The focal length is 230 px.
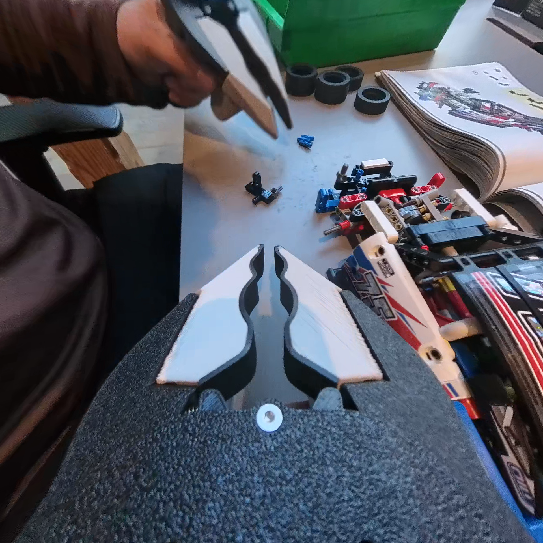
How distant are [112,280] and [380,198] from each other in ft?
0.98

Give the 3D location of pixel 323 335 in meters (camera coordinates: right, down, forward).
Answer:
(0.017, 0.022, 0.077)

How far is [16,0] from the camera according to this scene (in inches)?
7.85

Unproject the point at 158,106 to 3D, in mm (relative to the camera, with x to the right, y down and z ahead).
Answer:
(-137, -200, 276)

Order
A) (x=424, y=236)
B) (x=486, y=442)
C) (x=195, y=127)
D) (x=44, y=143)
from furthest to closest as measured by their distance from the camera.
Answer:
(x=44, y=143), (x=195, y=127), (x=424, y=236), (x=486, y=442)

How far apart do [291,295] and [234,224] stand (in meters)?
0.13

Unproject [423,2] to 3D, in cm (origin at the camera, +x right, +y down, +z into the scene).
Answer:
(21.3, -37.6, 31.8)

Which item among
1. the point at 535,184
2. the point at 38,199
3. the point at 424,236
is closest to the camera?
the point at 424,236

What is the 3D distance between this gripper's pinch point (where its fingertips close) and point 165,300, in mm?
187

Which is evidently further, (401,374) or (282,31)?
(282,31)

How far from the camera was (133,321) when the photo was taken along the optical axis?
0.26 m

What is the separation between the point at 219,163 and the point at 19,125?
305 millimetres

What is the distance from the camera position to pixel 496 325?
97 mm

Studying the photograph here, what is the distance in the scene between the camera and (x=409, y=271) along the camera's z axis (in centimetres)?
14.2

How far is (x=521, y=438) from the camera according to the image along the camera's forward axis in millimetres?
86

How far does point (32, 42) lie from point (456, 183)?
43.7 cm

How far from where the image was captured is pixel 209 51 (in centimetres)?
18.1

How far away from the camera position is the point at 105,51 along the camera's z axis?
222 millimetres

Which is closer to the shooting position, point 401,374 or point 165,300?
point 401,374

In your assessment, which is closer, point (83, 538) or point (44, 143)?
point (83, 538)

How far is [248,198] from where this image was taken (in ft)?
0.75

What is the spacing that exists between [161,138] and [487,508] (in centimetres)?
171.8

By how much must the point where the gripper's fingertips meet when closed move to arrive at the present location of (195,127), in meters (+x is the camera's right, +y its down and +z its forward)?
(-0.095, -0.166, 0.132)

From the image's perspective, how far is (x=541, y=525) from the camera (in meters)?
0.08

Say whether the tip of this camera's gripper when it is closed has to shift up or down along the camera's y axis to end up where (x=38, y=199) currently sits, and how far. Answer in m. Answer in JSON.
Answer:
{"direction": "up", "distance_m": 0.057}

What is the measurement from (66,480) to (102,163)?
3.367ft

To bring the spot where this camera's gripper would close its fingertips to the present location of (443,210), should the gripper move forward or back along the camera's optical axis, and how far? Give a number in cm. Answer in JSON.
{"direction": "forward", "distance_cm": 4.7}
